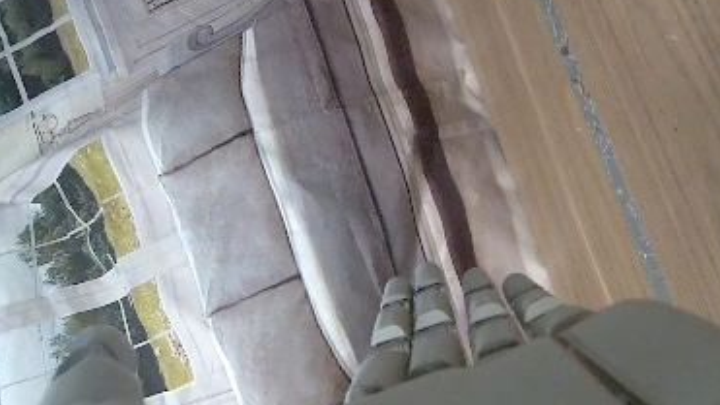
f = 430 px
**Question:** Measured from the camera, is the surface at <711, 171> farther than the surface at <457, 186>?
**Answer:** no

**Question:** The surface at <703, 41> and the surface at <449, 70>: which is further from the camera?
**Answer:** surface at <449, 70>

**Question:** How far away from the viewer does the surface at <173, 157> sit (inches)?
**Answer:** 24.8

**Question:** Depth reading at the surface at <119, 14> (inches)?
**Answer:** 31.1

